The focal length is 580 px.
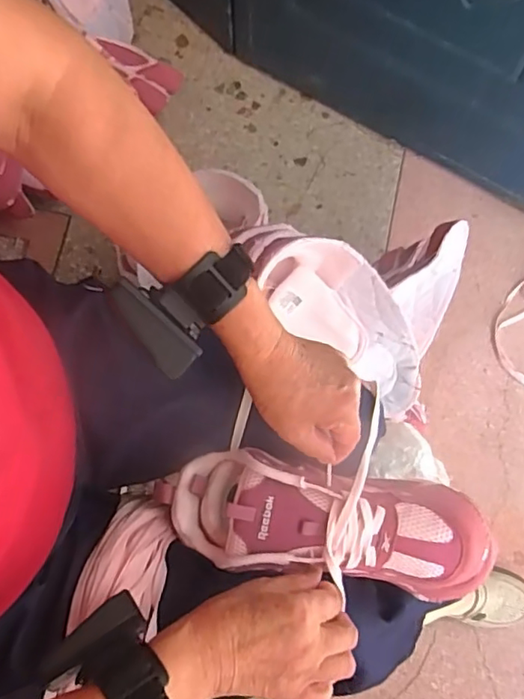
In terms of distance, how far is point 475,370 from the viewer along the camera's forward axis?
97.1 centimetres

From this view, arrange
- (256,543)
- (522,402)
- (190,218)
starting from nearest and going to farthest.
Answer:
(190,218), (256,543), (522,402)

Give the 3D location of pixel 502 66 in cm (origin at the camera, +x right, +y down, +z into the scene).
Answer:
(34.1, -39.7, 83.9)

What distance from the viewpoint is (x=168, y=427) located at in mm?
470

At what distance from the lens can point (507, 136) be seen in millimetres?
936

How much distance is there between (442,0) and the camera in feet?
2.634

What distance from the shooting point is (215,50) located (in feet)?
3.711

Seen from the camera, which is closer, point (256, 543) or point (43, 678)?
point (43, 678)

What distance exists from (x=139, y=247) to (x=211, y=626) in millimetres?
241

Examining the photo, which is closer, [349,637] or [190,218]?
[190,218]

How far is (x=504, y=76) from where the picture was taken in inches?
33.56

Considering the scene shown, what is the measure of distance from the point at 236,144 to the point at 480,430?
26.03 inches

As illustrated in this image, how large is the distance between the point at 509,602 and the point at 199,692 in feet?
2.137

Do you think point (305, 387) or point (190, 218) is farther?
point (305, 387)

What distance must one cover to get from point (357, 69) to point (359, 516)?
31.76 inches

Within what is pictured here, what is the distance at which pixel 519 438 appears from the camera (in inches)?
37.50

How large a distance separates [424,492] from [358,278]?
10.97 inches

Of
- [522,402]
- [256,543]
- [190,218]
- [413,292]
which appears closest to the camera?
[190,218]

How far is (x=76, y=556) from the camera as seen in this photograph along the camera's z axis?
1.484 feet

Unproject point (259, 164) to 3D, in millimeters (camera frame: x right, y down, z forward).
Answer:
(-3, -327, 1064)

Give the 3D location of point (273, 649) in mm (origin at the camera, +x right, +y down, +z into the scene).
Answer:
(8, 196, 362)

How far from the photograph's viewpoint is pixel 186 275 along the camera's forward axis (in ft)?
1.188

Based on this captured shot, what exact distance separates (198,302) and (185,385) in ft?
0.398
